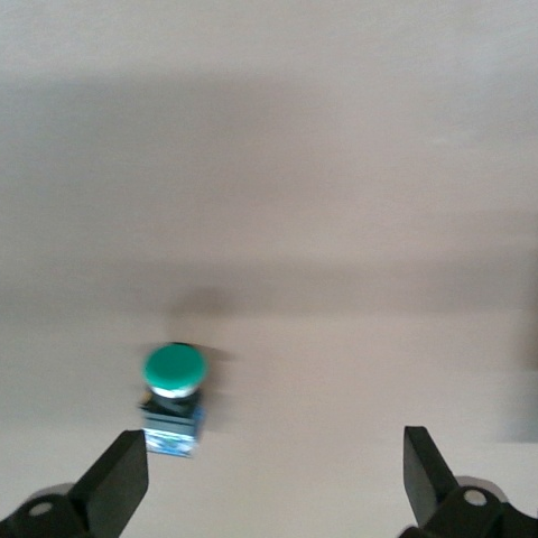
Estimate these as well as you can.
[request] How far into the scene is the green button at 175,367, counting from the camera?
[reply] approx. 10.9 inches
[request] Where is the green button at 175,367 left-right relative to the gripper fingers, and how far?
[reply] 2.9 inches to the left
